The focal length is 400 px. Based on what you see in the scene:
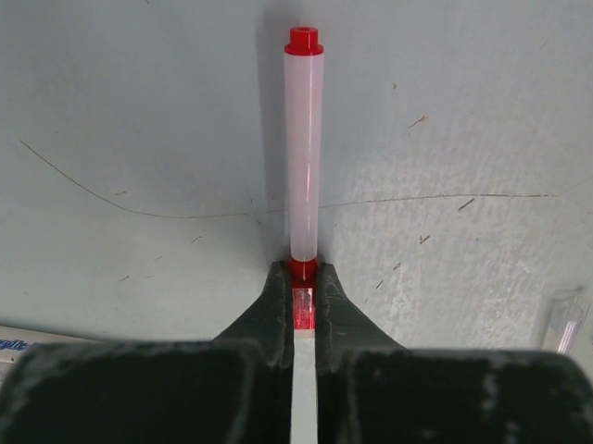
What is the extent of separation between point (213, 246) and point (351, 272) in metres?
0.053

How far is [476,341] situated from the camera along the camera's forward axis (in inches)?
7.23

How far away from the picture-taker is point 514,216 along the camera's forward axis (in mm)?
139

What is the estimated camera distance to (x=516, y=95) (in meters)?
0.112

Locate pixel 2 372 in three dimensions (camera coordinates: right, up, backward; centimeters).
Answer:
(-12.3, -6.3, -17.0)

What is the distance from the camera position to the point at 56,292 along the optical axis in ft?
0.512

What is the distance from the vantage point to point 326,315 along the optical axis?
9.3cm

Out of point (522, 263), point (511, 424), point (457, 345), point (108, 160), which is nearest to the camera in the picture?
point (511, 424)

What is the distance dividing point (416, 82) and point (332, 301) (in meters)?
0.064

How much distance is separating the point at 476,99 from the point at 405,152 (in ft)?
0.082

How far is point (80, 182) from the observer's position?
12.7 centimetres

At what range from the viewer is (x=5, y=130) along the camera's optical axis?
11.6 centimetres

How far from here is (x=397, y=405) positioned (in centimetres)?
3.1

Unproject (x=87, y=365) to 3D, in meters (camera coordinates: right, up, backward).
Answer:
(-0.018, -0.012, -0.034)

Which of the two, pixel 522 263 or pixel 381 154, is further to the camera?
pixel 522 263

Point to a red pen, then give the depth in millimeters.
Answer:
[304, 158], 115 millimeters

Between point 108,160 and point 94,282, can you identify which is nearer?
point 108,160

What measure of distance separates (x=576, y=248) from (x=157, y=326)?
17.2 centimetres
